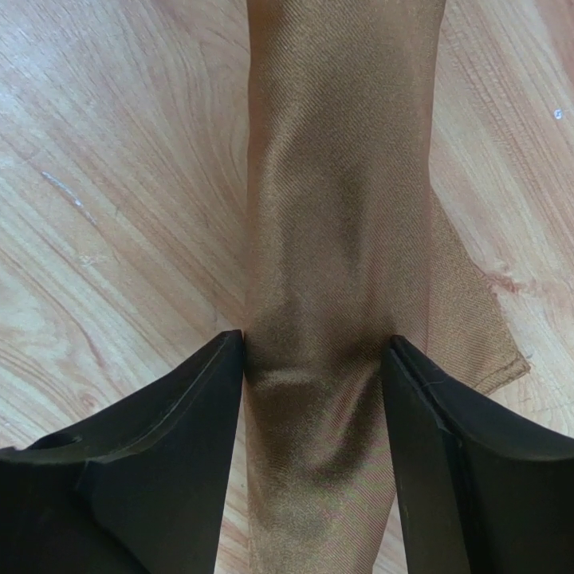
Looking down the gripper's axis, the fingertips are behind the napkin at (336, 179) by 1.1 inches.
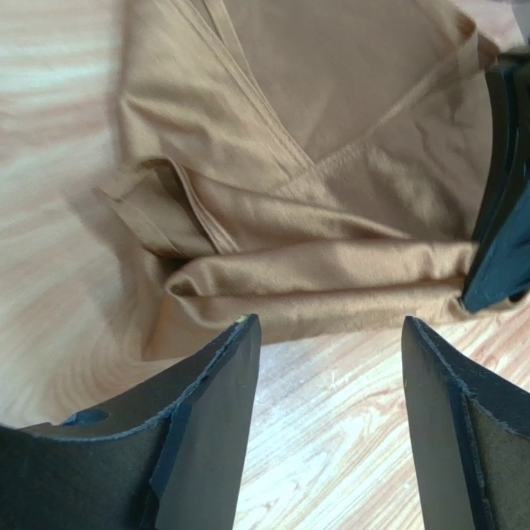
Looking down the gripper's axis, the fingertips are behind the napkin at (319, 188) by 4.4 inches.
